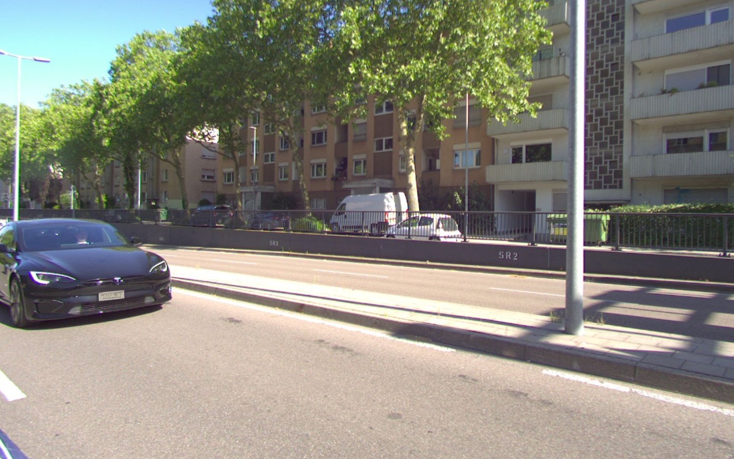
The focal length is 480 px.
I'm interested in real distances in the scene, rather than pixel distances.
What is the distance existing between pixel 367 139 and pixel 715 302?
29.6m

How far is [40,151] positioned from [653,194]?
6180 cm

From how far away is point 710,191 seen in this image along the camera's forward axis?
2171 cm

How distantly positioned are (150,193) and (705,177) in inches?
2436

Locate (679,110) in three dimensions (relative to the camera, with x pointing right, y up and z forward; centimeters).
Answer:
(1434, 528, 2125)

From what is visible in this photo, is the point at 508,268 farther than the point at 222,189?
No

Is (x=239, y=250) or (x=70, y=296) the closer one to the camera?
(x=70, y=296)

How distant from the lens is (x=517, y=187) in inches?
1114

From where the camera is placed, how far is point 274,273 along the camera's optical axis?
45.4 feet

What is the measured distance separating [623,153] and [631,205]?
103 inches

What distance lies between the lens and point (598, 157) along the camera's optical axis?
25.0 m

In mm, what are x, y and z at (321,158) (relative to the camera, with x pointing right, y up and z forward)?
(-3785, 5856, 40578)

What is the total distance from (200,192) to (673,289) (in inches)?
2215

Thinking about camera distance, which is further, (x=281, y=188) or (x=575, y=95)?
(x=281, y=188)

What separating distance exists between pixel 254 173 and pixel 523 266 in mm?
33823

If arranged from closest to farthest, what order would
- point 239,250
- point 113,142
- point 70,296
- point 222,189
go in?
point 70,296 < point 239,250 < point 113,142 < point 222,189

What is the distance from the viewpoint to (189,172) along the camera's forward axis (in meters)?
58.6

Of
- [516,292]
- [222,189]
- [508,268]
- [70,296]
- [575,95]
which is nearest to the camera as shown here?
[575,95]

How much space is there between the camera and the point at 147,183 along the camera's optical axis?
64.7 meters

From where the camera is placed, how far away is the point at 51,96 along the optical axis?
185 ft

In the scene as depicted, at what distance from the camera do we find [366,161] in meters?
36.9

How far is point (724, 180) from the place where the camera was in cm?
2131

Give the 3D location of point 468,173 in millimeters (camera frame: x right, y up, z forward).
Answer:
(6596, 3513, 30450)
